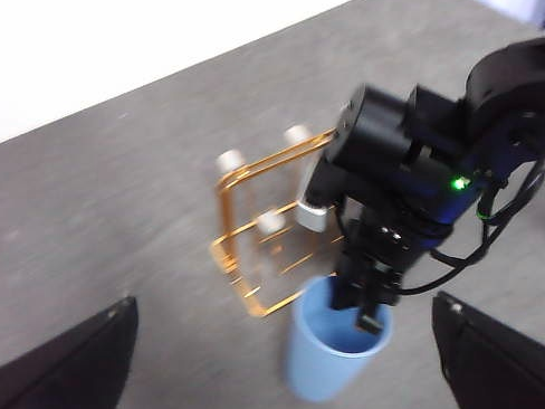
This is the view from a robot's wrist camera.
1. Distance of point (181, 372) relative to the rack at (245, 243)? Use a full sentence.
Point (181, 372) lies at a distance from the rack at (245, 243) of about 18.1cm.
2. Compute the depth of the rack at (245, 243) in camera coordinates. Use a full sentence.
The distance between the lens and the rack at (245, 243) is 65.7cm.
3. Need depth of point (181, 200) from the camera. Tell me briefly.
The depth at point (181, 200) is 71.1cm.
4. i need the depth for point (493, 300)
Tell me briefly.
Along the camera's viewing axis, point (493, 300) is 58.4cm out.
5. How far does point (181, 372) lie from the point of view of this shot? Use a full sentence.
Seen from the camera, point (181, 372) lies at a depth of 54.8cm.
